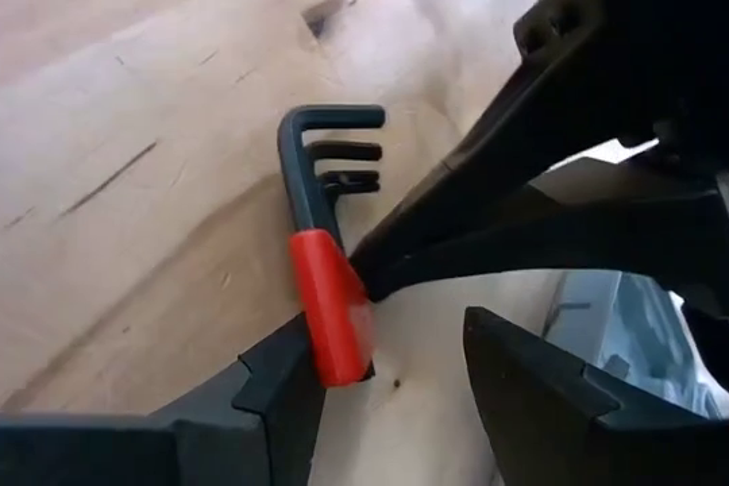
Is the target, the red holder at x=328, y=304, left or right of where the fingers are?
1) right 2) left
2
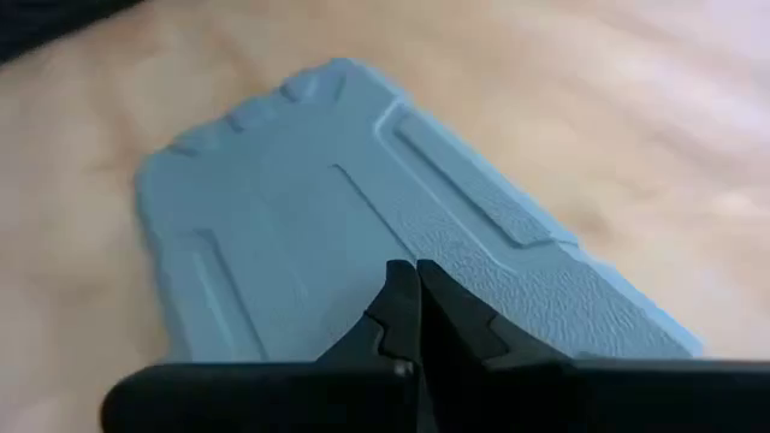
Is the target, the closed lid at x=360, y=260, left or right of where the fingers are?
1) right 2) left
2
